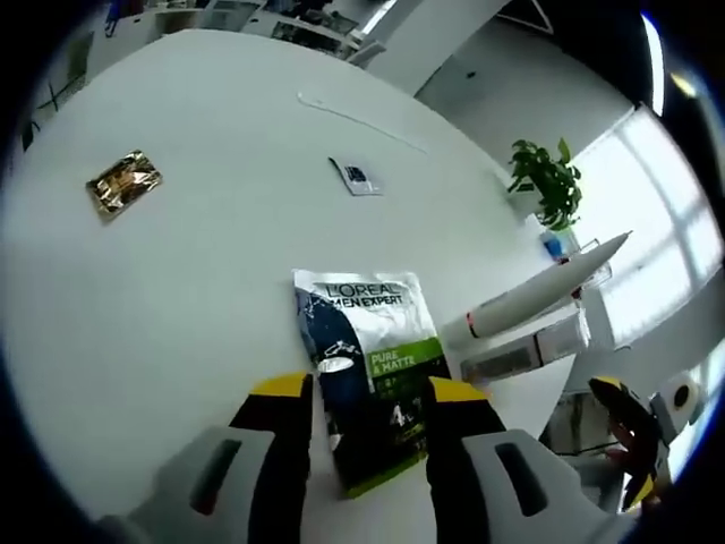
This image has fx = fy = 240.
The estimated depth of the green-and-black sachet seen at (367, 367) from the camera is 15.3 centimetres.
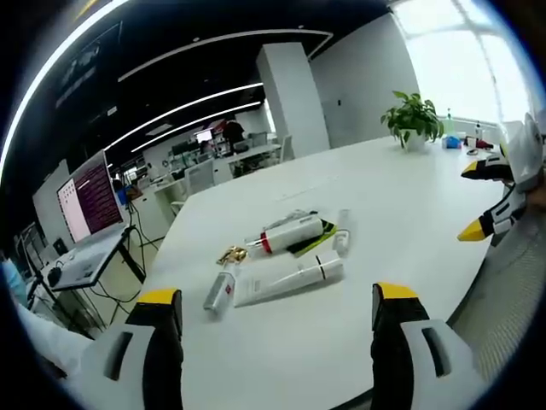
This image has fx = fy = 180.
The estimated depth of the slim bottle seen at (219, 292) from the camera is 27.4 centimetres.
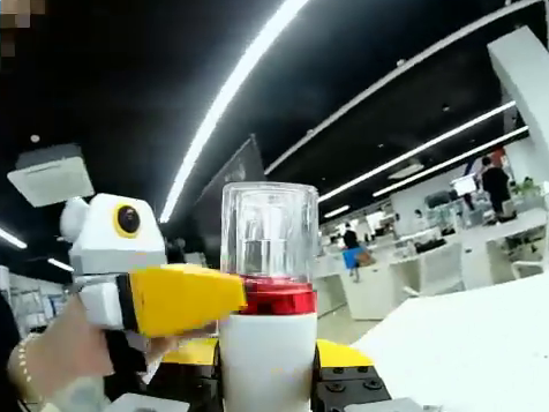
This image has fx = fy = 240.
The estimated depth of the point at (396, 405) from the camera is 4.7 centimetres.
